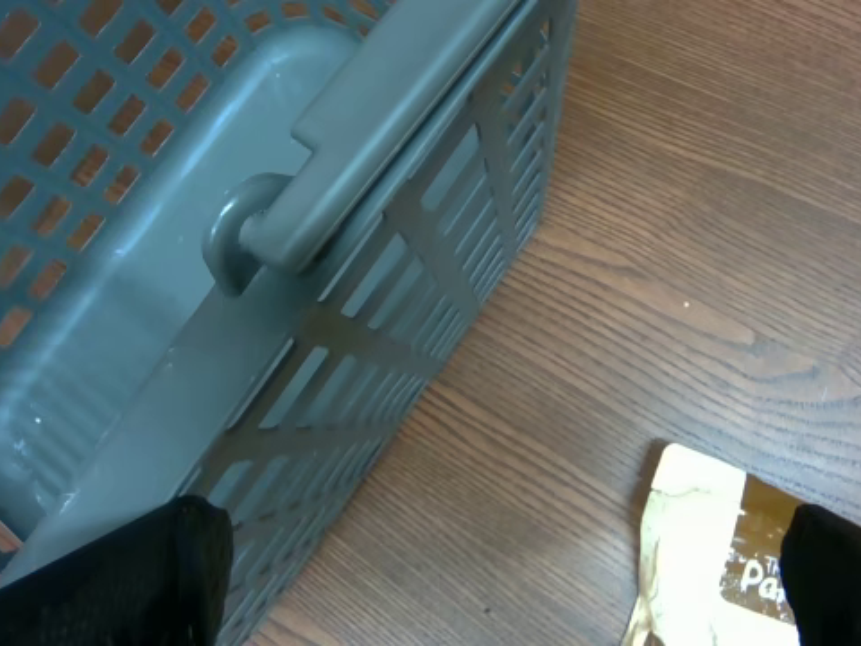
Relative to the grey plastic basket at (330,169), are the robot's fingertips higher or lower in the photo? lower
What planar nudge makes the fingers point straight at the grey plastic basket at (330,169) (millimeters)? left 31 millimetres, up 50 millimetres
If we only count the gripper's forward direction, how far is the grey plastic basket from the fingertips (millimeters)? 40 millimetres
